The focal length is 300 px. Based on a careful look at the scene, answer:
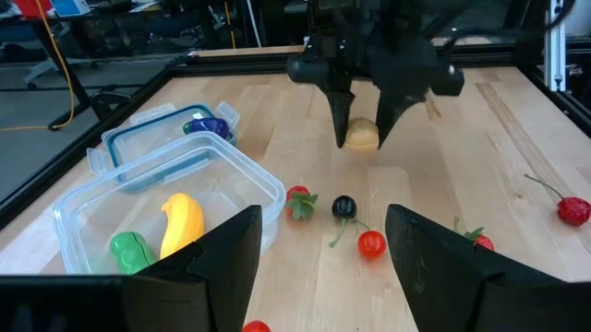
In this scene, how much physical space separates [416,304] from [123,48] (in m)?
4.103

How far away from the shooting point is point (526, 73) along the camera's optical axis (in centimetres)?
53.1

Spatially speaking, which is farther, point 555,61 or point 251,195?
point 555,61

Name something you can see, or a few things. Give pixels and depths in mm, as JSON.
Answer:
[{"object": "potato", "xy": [362, 136], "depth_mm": 333}, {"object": "cherry", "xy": [372, 243], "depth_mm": 267}, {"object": "strawberry", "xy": [297, 204], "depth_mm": 305}, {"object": "dark berry", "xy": [343, 206], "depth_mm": 305}]

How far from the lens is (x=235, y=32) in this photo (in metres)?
2.337

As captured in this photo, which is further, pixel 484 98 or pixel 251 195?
pixel 484 98

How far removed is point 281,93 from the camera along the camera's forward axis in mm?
559

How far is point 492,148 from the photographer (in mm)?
381

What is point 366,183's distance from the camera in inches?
13.89

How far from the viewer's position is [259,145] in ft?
1.431

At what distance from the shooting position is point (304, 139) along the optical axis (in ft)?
1.430

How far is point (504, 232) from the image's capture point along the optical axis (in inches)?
11.16

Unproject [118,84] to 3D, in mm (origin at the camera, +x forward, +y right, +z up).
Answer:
(2835, -1716, 812)

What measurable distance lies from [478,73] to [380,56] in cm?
40.0

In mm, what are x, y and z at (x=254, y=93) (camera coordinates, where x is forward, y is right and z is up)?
(570, -84, 144)

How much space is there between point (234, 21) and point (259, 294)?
2.454m

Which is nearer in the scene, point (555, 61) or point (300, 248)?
point (300, 248)

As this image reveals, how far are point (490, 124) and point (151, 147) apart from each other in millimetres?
500
